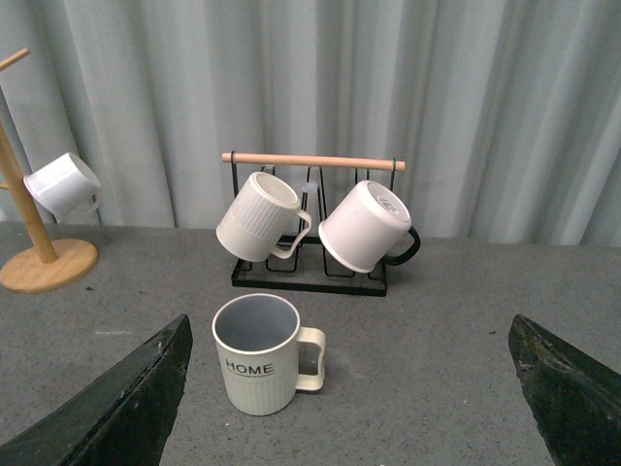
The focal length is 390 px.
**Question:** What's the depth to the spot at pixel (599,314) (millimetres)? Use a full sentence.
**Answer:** The camera sees the spot at pixel (599,314) at a depth of 525 mm.

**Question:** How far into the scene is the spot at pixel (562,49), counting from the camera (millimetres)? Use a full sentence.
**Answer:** The spot at pixel (562,49) sits 541 mm from the camera.

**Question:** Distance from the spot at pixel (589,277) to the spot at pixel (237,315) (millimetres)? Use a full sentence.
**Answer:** The distance separating the spot at pixel (237,315) and the spot at pixel (589,277) is roughly 551 mm.

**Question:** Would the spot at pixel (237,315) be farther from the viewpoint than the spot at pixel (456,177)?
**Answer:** no

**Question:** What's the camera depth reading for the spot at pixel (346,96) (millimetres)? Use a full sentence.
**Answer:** Looking through the camera, the spot at pixel (346,96) is about 627 mm away.

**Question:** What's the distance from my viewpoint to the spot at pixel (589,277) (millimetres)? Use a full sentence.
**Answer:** The depth at the spot at pixel (589,277) is 601 mm.

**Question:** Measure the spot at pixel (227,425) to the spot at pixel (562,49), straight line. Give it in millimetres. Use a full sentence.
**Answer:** Measured point to point, the spot at pixel (227,425) and the spot at pixel (562,49) are 651 mm apart.

